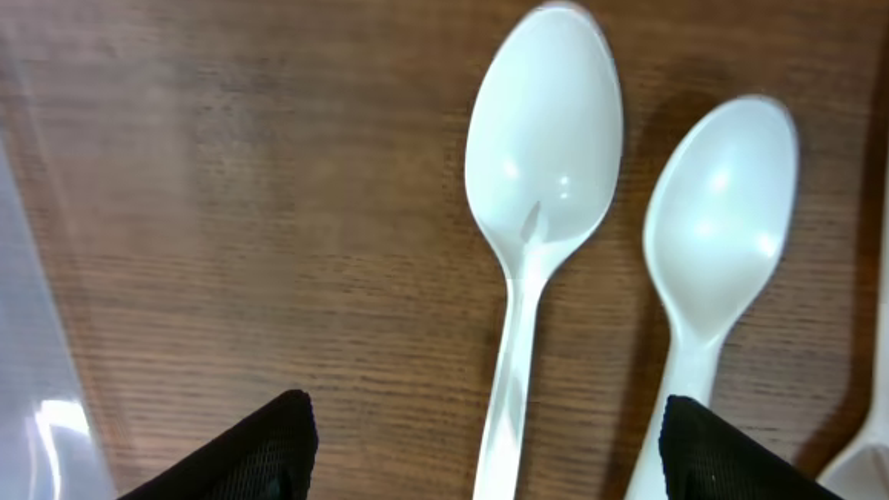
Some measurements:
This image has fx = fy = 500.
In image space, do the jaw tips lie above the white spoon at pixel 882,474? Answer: Yes.
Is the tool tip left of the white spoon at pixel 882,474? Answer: Yes.
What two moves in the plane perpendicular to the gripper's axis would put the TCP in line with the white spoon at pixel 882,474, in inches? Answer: Right by 4.2 in; down by 1.7 in.
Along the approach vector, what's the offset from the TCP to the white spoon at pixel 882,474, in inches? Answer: 0.9 in.
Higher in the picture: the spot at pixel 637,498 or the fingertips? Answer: The fingertips.
